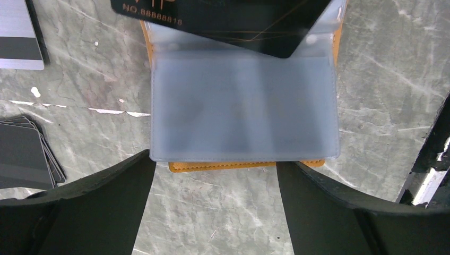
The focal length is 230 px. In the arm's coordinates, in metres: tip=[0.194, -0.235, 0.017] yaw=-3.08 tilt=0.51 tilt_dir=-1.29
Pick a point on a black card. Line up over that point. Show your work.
Black card: pixel (227, 20)
Where the gripper would land: (217, 149)
Error right in the picture: about 0.009 m
Error up in the picture: about 0.079 m
Picture right, in the arm's axes = (cos(yaw), sin(yaw)) = (cos(-3.08), sin(-3.08)) = (-0.998, -0.062)
Picture up, in the arm's axes = (-sin(yaw), cos(yaw)) = (0.062, -0.998)
Move = error right * picture right + error up * picture up = 0.009 * (-0.998, -0.062) + 0.079 * (0.062, -0.998) = (-0.004, -0.079) m
Target = tip + move = (0.194, -0.235) + (-0.004, -0.079) = (0.190, -0.314) m
Length of the move = sqrt((-0.004)^2 + (-0.079)^2) = 0.079 m
Already lined up (within 0.02 m)? 0.079 >= 0.02, so no
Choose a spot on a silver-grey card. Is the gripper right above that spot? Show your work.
Silver-grey card: pixel (18, 37)
Where the gripper would land: (217, 149)
Error right in the picture: about -0.118 m
Error up in the picture: about 0.070 m
Picture right, in the arm's axes = (cos(yaw), sin(yaw)) = (cos(-3.08), sin(-3.08)) = (-0.998, -0.062)
Picture up, in the arm's axes = (-sin(yaw), cos(yaw)) = (0.062, -0.998)
Move = error right * picture right + error up * picture up = -0.118 * (-0.998, -0.062) + 0.070 * (0.062, -0.998) = (0.122, -0.063) m
Target = tip + move = (0.194, -0.235) + (0.122, -0.063) = (0.316, -0.298) m
Length of the move = sqrt(0.122^2 + (-0.063)^2) = 0.137 m
Lined up (within 0.02 m)? 0.137 >= 0.02, so no
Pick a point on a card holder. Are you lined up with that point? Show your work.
Card holder: pixel (244, 112)
Where the gripper would land: (217, 149)
Error right in the picture: about 0.018 m
Error up in the picture: about 0.036 m
Picture right, in the arm's axes = (cos(yaw), sin(yaw)) = (cos(-3.08), sin(-3.08)) = (-0.998, -0.062)
Picture up, in the arm's axes = (-sin(yaw), cos(yaw)) = (0.062, -0.998)
Move = error right * picture right + error up * picture up = 0.018 * (-0.998, -0.062) + 0.036 * (0.062, -0.998) = (-0.016, -0.037) m
Target = tip + move = (0.194, -0.235) + (-0.016, -0.037) = (0.178, -0.272) m
Length of the move = sqrt((-0.016)^2 + (-0.037)^2) = 0.040 m
Lined up (within 0.02 m)? 0.040 >= 0.02, so no
